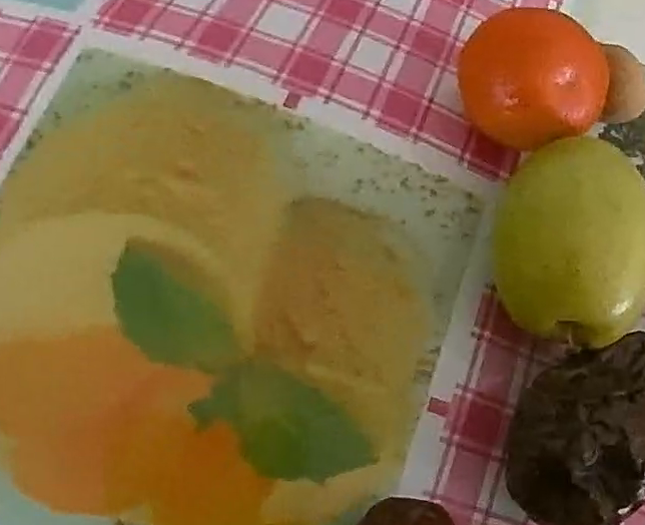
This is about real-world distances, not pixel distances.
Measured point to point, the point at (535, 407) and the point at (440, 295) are 0.037 m apart.
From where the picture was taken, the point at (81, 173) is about 0.139 m away.
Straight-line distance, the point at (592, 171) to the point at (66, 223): 0.117 m.
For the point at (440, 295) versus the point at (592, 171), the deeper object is the point at (440, 295).
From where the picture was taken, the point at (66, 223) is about 0.134 m away.
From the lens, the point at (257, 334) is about 0.134 m away.
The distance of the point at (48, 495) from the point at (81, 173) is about 0.073 m.
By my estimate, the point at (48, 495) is 0.114 m from the camera.
